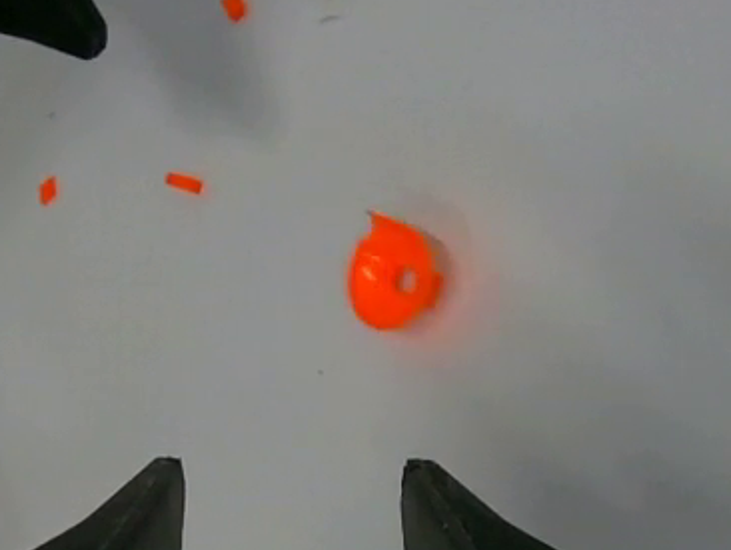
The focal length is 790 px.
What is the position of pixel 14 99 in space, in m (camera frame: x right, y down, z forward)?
(-0.285, -0.143, 0.634)

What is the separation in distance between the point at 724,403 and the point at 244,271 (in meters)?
0.250

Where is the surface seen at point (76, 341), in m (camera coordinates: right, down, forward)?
(-0.191, 0.043, 0.506)

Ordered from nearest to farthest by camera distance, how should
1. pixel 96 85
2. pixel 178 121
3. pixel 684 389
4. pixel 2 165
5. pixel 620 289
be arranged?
pixel 684 389, pixel 620 289, pixel 178 121, pixel 96 85, pixel 2 165

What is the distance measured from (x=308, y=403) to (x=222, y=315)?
0.083m

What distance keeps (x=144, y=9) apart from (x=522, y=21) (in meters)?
0.296

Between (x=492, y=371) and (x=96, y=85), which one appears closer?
(x=492, y=371)

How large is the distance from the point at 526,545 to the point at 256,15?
0.439 metres

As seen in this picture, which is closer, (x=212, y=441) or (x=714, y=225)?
(x=714, y=225)

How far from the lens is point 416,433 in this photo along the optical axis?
34.6 centimetres

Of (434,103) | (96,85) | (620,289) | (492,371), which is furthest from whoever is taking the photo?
(96,85)

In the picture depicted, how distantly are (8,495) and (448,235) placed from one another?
35.5 cm

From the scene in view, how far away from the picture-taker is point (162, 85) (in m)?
0.522

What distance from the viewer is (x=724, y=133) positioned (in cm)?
31.0

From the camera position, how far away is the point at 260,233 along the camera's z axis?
0.435 m

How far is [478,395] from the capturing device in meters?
0.335

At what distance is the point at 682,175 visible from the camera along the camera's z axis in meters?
0.314

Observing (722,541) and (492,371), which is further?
(492,371)

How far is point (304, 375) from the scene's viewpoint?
39.0 centimetres

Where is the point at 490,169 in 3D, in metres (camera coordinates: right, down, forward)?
(0.055, -0.046, 0.362)

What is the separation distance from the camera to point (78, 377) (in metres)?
0.495

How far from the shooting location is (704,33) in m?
0.325

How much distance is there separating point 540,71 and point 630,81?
4.1 cm
